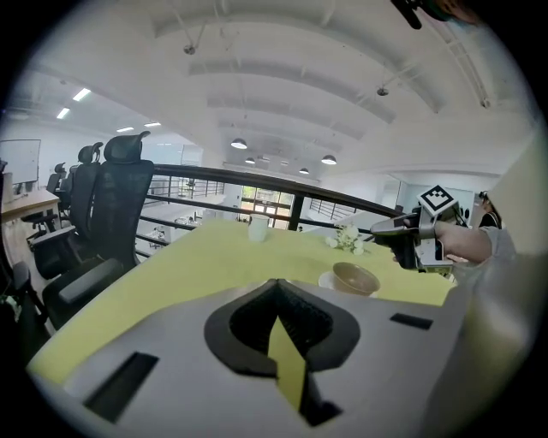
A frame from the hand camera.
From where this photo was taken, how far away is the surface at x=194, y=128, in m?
~3.386m
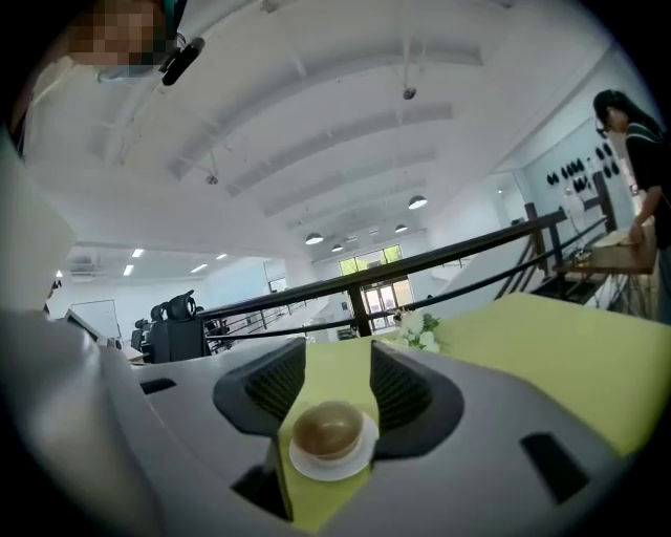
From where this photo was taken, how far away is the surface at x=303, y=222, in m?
~5.491m
